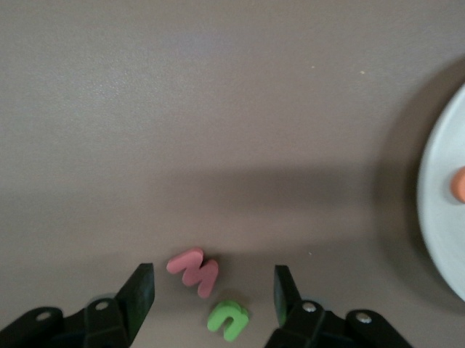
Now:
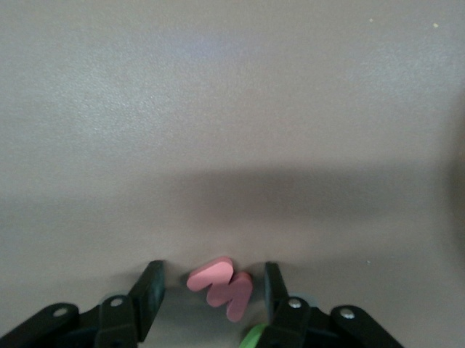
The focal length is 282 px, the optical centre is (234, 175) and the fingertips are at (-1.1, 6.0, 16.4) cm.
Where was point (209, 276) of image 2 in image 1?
[185, 262]
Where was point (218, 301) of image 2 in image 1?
[191, 281]
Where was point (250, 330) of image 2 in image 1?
[217, 305]
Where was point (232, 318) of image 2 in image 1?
[202, 295]
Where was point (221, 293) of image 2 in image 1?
[194, 275]
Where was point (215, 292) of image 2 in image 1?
[189, 274]
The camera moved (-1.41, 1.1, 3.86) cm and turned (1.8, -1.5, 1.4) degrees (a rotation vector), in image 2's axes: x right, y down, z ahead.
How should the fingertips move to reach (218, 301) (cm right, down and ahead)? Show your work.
Same point in image 1: (191, 281)
Lens distortion: small
Without the rotation = (191, 281) rotated by (-1.8, 1.5, -1.4) degrees = (201, 292)
Shift in x = 201 - 218 = -17 px
Pixels from centre = 201 - 234 = -33 px
Depth = (focal length × move right - pixels from centre × move ahead) / shift = (282 × (-1.41) - (-33) × 3.86) / (-17) = (-397.62 - (-127.38)) / (-17) = -270.24 / (-17) = 15.9 cm
Right of the camera = (x - centre x) × depth / focal length = (218 - 234) × 15.9 / 282 = -0.9 cm
Down from the camera = (y - centre y) × depth / focal length = (301 - 175) × 15.9 / 282 = 7.1 cm
Offset = (right, down, depth) - fingertips = (-0.9, 7.1, 15.9) - (-1.1, 6.0, 16.4) = (0.2, 1.1, -0.5) cm
Between the fingers? maybe
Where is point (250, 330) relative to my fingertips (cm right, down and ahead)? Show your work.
Same point in image 1: (217, 305)
Lens distortion: small
Without the rotation = (217, 305) rotated by (-1.8, 1.5, -1.4) degrees = (228, 316)
Shift in x = 228 - 250 = -22 px
Pixels from centre = 228 - 234 = -6 px
Depth = (focal length × move right - pixels from centre × move ahead) / shift = (282 × (-1.41) - (-6) × 3.86) / (-22) = (-397.62 - (-23.16)) / (-22) = -374.46 / (-22) = 17.0 cm
Right of the camera ≈ 1.0 cm
Down from the camera ≈ 9.5 cm
Offset = (right, down, depth) - fingertips = (1.0, 9.5, 17.0) - (-1.1, 6.0, 16.4) = (2.1, 3.5, 0.6) cm
Between the fingers? no
